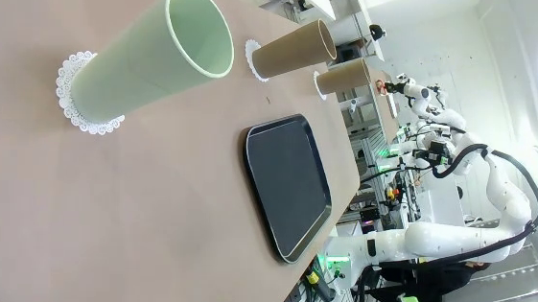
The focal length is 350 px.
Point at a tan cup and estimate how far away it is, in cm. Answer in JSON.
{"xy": [307, 46], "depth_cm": 61.9}
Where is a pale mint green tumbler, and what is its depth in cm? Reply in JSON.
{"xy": [176, 48], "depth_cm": 22.9}
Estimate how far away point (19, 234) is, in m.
0.23
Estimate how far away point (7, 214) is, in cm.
21.8
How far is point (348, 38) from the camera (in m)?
4.50
